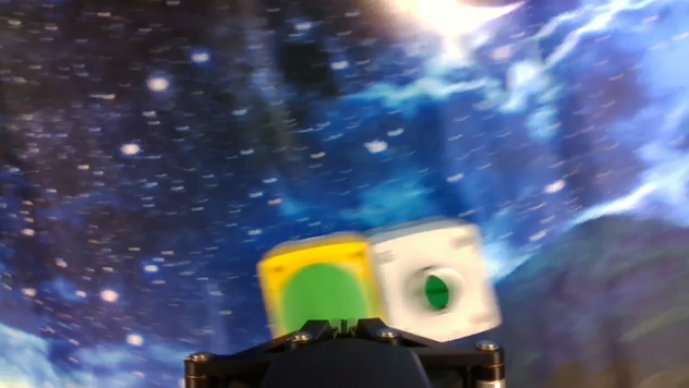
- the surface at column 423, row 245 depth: 0.322 meters
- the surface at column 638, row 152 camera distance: 0.397 meters
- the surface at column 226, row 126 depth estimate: 0.380 meters
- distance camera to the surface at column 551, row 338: 0.403 meters
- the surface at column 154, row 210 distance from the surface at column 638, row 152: 0.386 meters
